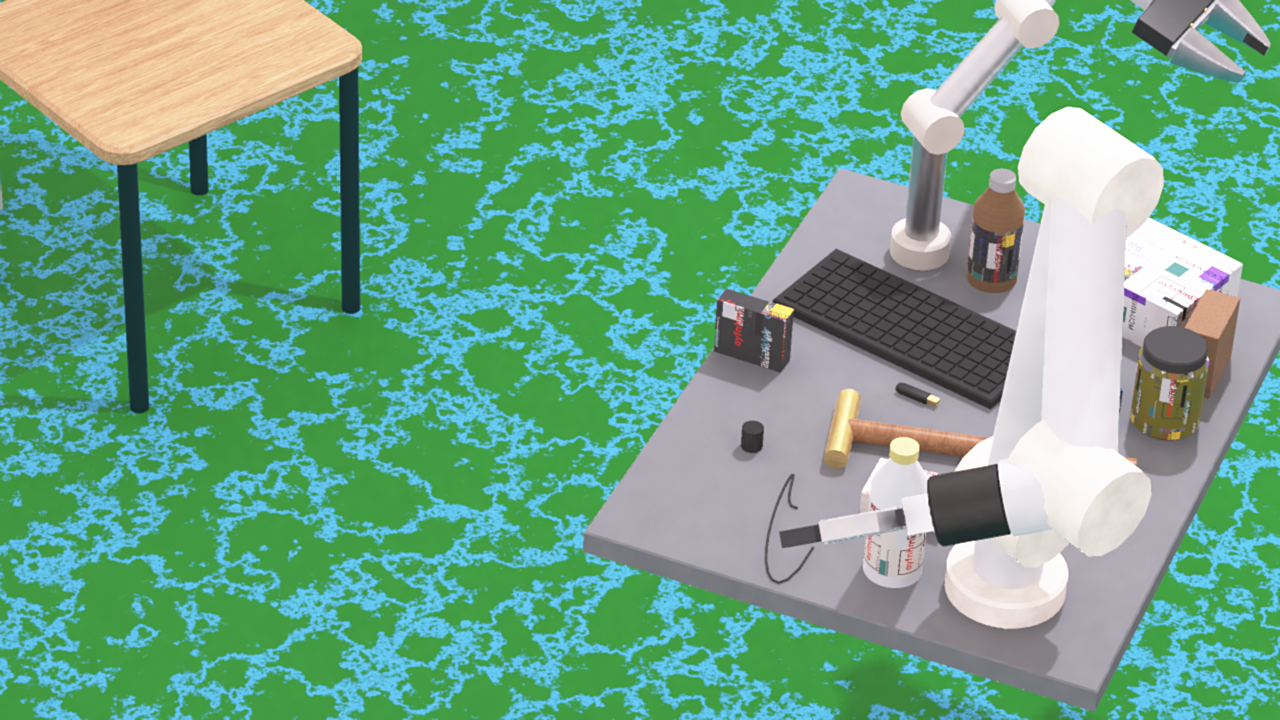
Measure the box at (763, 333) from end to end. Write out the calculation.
Real size ≈ 9.0 cm
Endpoints: (716, 319), (790, 341)
Size in pixels = √((790 − 716)² + (341 − 319)²) = 77 px
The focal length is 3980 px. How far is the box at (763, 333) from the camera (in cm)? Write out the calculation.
Distance from the camera = focal length × real size ÷ size in pixels = 3980 × 9.0 ÷ 77 = 465.2 cm
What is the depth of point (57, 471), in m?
5.57
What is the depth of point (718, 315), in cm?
450.9
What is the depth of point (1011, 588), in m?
4.18
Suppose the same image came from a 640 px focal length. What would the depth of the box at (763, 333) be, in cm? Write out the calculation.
Distance from the camera = focal length × real size ÷ size in pixels = 640 × 9.0 ÷ 77 = 74.8 cm
